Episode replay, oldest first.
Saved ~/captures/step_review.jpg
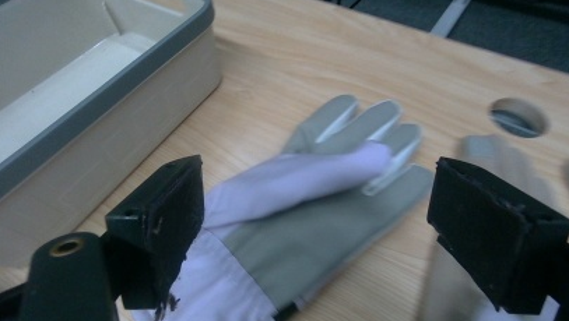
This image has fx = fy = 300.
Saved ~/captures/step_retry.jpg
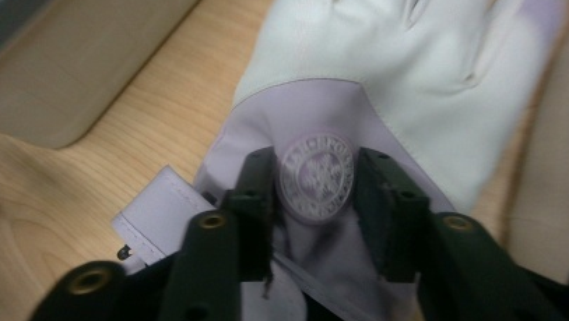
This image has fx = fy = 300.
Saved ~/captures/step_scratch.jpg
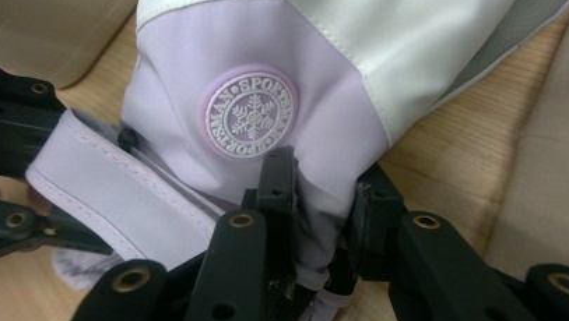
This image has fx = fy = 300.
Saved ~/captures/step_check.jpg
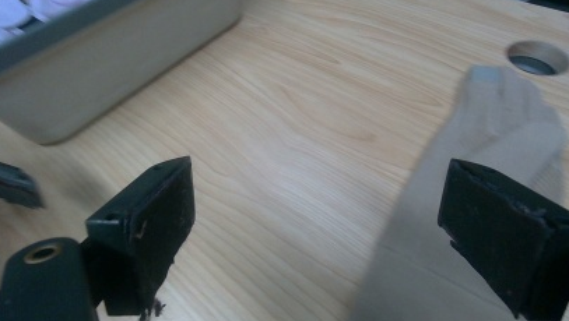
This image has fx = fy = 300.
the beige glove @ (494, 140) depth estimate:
8.7 in
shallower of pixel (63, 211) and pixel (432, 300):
pixel (432, 300)
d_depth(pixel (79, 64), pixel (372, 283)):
2.2 in
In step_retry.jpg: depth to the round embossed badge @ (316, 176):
4.0 in
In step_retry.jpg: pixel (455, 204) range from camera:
5.4 in
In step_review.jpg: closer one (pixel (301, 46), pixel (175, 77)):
pixel (175, 77)
